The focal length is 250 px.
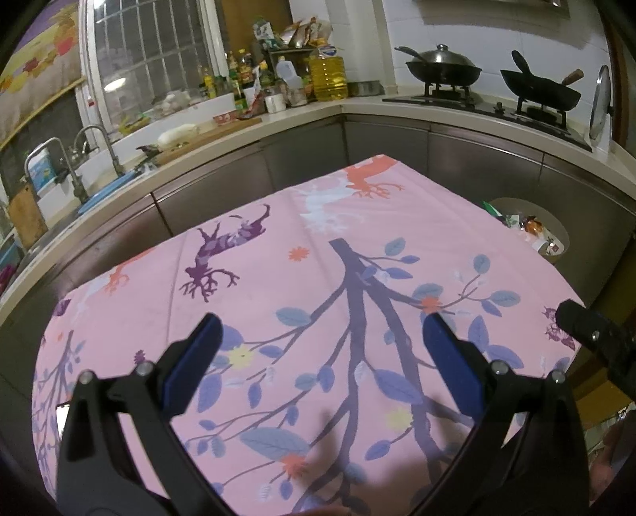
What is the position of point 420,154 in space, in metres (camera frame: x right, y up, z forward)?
(0.335, 0.325, 0.738)

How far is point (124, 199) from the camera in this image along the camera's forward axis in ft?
1.621

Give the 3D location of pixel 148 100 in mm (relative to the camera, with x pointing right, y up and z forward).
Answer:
(-862, 748, 812)

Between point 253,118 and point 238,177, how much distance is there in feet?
0.844

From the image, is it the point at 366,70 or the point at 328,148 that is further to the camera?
the point at 366,70

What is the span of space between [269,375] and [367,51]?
1471mm

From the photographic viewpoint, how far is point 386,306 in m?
0.279

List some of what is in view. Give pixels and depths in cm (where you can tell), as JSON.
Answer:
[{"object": "gas stove", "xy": [489, 105]}, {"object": "sink faucet", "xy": [115, 159]}, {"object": "counter", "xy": [302, 115], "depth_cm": 77.8}]

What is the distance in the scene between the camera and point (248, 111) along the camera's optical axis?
39.68 inches

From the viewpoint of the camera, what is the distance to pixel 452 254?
0.318 metres

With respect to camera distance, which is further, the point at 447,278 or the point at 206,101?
the point at 206,101

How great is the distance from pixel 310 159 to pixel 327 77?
482 mm

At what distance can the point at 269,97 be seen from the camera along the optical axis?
900 millimetres

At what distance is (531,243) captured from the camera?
0.335m

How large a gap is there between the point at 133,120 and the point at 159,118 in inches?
5.78

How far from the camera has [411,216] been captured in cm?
39.7

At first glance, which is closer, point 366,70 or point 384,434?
point 384,434

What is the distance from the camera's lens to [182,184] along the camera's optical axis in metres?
0.607
